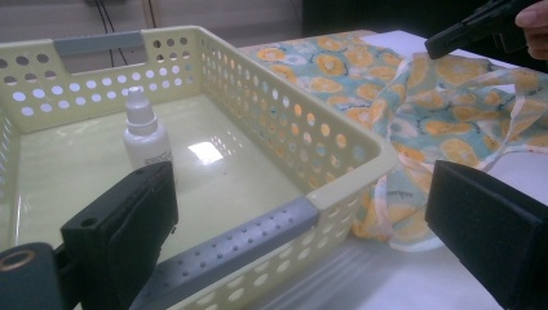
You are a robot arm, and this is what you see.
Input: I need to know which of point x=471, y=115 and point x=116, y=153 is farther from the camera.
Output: Of point x=471, y=115 and point x=116, y=153, the one sitting further away is point x=471, y=115.
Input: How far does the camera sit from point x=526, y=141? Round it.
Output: The z-distance from the camera to point x=526, y=141 is 0.31 metres.
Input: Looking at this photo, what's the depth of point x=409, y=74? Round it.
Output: The camera sees point x=409, y=74 at a depth of 0.34 metres.
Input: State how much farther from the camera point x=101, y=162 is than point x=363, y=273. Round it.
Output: Behind point x=363, y=273, at a greater camera distance, sits point x=101, y=162, by 0.07 metres.
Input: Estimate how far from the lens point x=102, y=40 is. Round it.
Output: The distance from the camera to point x=102, y=40 is 0.28 metres.
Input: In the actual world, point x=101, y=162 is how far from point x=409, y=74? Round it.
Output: The actual distance between point x=101, y=162 and point x=409, y=74 is close to 0.35 metres.
